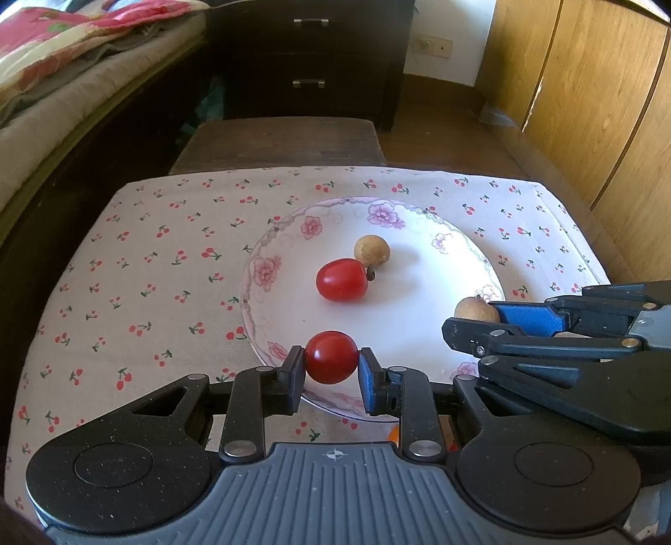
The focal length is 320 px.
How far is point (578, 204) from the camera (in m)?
0.66
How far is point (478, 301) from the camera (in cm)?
16.8
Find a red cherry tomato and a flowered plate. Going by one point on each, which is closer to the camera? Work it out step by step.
Red cherry tomato: at (331, 356), depth ~ 14.1 cm
Flowered plate: at (268, 269), depth ~ 22.3 cm
Depths: 14.1 < 22.3
Answer: red cherry tomato
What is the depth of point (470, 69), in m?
1.03
